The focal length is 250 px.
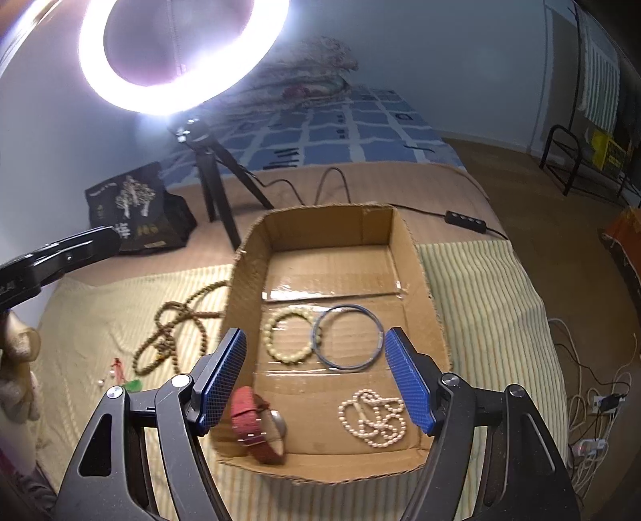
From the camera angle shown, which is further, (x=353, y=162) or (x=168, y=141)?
(x=168, y=141)

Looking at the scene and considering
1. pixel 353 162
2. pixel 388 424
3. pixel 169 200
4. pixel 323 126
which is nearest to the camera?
pixel 388 424

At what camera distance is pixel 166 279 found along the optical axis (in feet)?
1.06

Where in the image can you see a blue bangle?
(347,337)

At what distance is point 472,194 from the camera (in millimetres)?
381

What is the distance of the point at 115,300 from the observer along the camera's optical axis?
0.31 m

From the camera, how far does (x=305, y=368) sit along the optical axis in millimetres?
222

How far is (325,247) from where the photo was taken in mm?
314

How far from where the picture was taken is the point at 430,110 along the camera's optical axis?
1.20 m

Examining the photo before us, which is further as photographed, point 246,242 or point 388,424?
point 246,242

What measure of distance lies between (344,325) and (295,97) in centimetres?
97.7

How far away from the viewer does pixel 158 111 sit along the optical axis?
0.21m

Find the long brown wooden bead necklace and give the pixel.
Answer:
(165, 328)

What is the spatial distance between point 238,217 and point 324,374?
299 mm

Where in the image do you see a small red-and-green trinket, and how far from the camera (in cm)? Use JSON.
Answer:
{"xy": [134, 385], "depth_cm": 21.7}

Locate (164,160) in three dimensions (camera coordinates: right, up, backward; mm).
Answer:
(-581, 408, -759)

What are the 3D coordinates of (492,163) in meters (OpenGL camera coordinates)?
(1.057, 0.614, -1.093)

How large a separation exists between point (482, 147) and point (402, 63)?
0.77 m

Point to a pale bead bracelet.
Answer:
[289, 336]

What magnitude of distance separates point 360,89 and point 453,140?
0.70m

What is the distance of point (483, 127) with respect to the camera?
3.886 ft

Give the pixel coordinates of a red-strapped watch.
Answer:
(261, 425)

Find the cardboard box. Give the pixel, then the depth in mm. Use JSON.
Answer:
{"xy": [412, 257], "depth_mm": 229}
